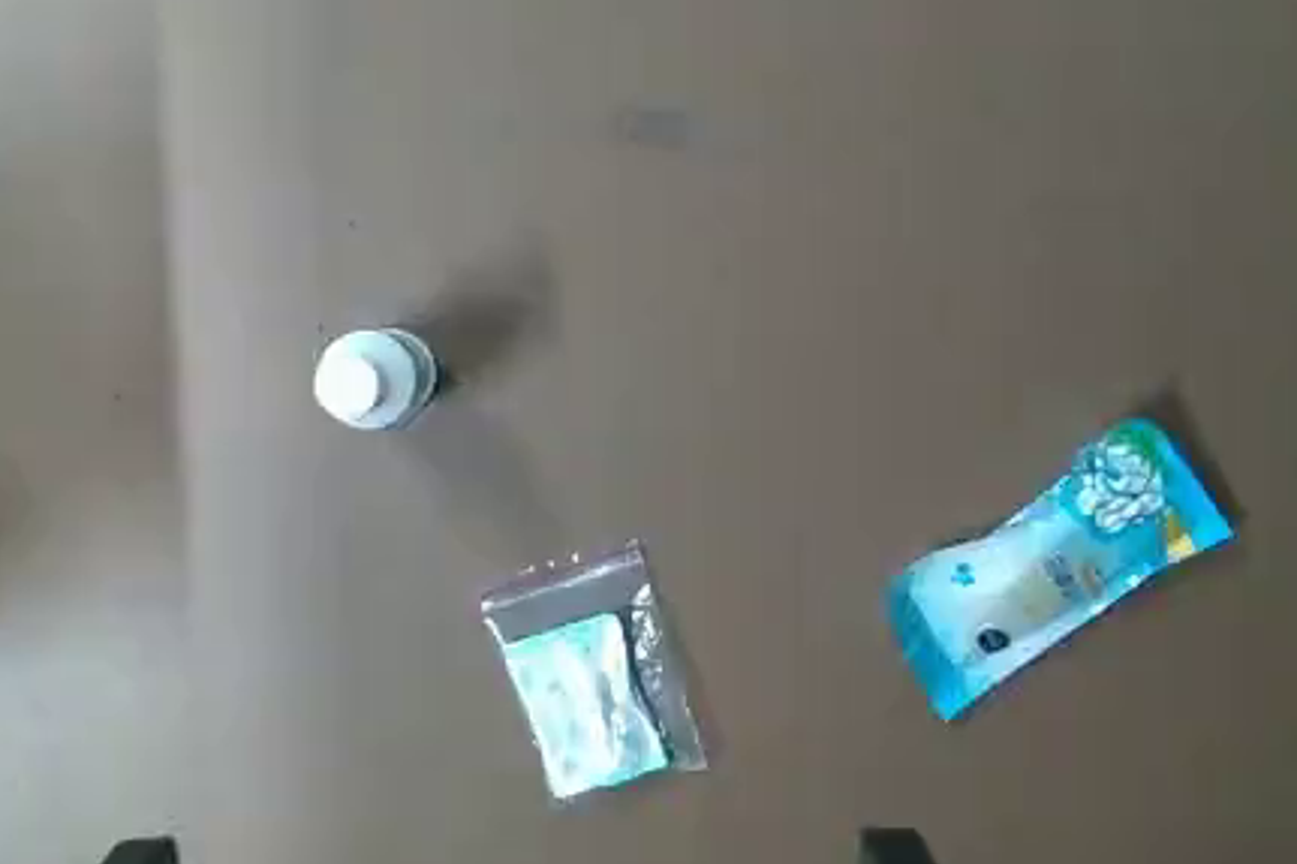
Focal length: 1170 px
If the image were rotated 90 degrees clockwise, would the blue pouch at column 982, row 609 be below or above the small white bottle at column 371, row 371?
below
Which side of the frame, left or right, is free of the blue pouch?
left
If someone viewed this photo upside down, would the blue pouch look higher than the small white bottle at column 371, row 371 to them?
yes
